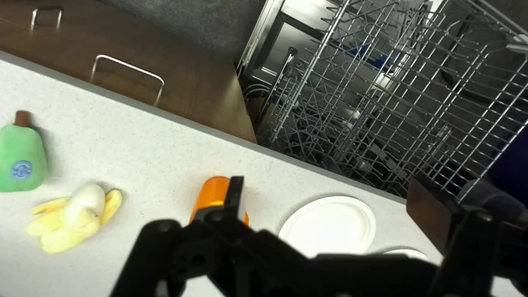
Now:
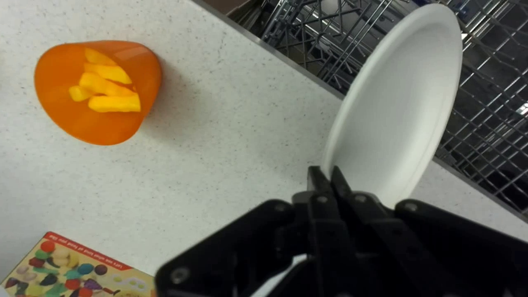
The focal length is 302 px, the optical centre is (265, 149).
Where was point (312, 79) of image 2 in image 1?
[322, 173]
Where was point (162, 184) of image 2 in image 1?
hidden
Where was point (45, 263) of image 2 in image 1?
out of view
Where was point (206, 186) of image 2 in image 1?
hidden
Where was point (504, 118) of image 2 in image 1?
[431, 141]
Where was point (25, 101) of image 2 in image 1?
[143, 221]
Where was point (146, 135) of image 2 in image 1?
hidden
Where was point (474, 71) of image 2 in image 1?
[405, 116]
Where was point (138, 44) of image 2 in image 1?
[224, 179]
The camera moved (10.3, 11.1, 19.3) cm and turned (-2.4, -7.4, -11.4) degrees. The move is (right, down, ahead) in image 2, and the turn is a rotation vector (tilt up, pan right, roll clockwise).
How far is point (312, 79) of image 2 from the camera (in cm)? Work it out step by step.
Match in image 1: (322, 173)
Lens distortion: small
Corrected for the turn = (322, 173) rotated by (2.4, 7.4, 11.4) degrees = (358, 176)
Disparity in y = 176 − 79 = 97 px
Pixels from centre = 176 − 149 = 27 px
Depth = (focal length × move down − pixels from centre × move ahead) ÷ disparity = (302 × 11.1 − 27 × 19.3) ÷ 97 = (3352.2 − 521.1) ÷ 97 = 2831.1 ÷ 97 = 29.2 cm
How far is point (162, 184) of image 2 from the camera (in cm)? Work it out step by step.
Match in image 1: hidden, so can't triangulate
Depth ≈ 35.7 cm
